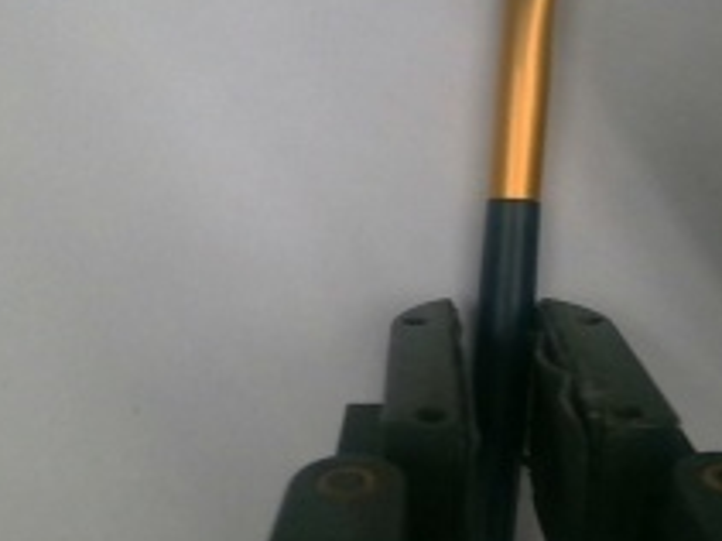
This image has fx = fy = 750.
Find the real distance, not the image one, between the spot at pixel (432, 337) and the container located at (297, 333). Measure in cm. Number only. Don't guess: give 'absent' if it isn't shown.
absent
What's the distance to the spot at pixel (196, 313) from the camera position? Measure in cm. Number only.
11
How far is the spot at pixel (63, 422) from me, looking through this camera? Measure in cm. Number only.
12
depth from camera for the gold ferrule
Measure in cm. Number only. Don't guess: give 'absent' if it isn't shown.
10
